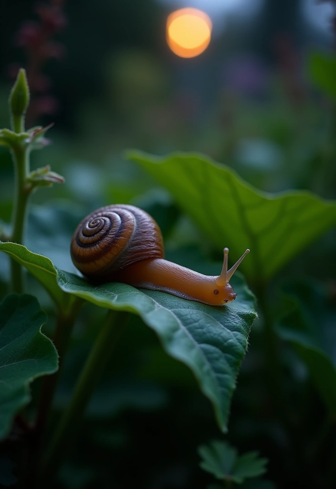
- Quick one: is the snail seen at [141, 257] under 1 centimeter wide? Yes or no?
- No.
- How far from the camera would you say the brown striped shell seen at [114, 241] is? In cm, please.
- It's 20.8 centimeters away.
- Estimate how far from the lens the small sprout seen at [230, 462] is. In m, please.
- About 0.202 meters from the camera.
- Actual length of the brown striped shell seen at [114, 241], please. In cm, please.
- Roughly 3.0 centimeters.
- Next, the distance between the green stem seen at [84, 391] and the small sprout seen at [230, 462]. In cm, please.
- Best guess: 5.2 centimeters.
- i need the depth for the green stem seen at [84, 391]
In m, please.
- Looks like 0.201 meters.
